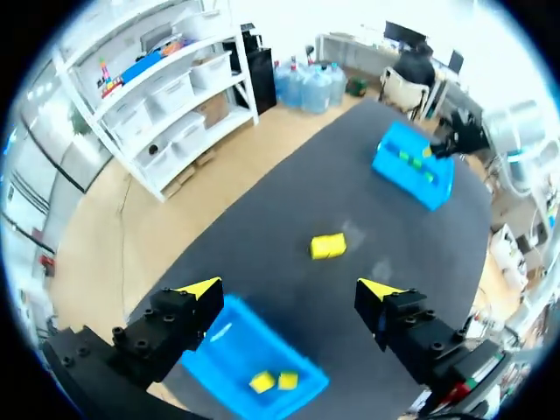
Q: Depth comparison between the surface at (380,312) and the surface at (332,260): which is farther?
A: surface at (332,260)
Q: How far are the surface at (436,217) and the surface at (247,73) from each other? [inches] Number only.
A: 59.8
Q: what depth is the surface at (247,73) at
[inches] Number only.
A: 43.8
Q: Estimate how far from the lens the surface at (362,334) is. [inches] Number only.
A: 11.2
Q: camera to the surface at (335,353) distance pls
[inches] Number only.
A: 10.7
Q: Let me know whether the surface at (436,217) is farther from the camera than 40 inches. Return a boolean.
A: False
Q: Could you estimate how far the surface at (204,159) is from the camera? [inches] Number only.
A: 55.5
